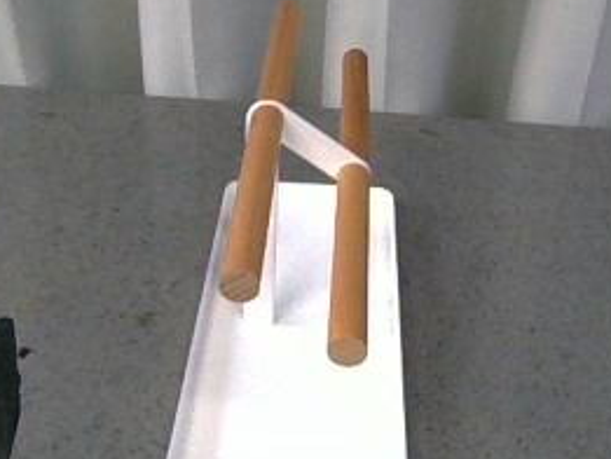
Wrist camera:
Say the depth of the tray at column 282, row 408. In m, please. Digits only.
0.463
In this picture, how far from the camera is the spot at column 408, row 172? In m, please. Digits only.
0.651
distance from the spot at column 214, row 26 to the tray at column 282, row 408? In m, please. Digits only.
0.323
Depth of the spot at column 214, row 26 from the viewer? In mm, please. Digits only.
677
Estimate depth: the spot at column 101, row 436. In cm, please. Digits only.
44.7
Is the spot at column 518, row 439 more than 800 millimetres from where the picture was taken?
no
